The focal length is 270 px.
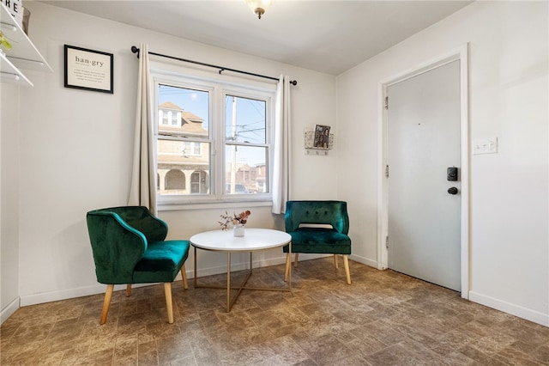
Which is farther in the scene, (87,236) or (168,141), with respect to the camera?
(168,141)

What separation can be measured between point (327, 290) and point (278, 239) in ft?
2.28

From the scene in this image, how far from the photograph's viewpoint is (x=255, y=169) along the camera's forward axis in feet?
11.3

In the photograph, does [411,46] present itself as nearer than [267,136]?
Yes

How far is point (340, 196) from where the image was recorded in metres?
3.82

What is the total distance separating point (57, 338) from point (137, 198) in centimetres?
116

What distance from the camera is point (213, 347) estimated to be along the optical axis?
1.67m

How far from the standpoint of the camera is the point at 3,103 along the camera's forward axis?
1.99 metres

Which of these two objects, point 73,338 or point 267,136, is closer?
point 73,338

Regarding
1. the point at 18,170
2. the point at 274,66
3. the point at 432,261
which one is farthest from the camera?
the point at 274,66

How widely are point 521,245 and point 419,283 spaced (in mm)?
971

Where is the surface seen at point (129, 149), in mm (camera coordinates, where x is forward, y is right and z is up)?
(2621, -1421, 323)

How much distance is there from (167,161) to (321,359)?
236cm

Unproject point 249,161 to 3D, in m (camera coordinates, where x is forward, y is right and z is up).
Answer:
(3.41, -0.32, 0.28)

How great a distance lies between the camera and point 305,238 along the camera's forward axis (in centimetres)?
274

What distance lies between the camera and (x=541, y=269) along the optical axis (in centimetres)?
192

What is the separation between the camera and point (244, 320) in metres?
2.00

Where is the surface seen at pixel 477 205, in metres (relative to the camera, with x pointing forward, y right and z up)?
(2.28, 1.72, -0.19)

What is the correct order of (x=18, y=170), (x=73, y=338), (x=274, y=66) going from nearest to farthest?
(x=73, y=338) → (x=18, y=170) → (x=274, y=66)

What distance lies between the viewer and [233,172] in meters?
3.29

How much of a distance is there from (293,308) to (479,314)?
56.3 inches

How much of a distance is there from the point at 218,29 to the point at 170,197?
1.80 metres

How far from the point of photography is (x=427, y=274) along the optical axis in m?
2.75
